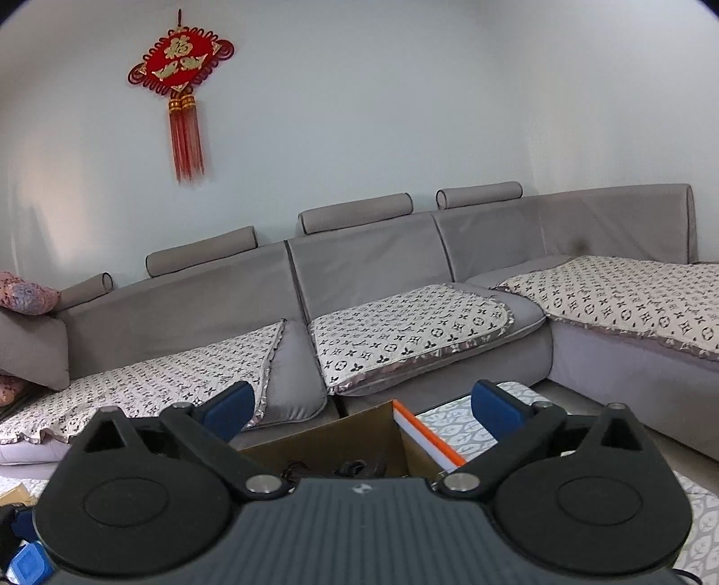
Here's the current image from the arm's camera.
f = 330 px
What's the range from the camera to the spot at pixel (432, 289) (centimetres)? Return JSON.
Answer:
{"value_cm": 108.1}
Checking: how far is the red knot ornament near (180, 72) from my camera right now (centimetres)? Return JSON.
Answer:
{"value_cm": 93.3}
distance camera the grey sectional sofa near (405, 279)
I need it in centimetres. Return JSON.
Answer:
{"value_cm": 121.9}
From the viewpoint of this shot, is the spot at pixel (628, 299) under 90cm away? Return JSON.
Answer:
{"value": true}
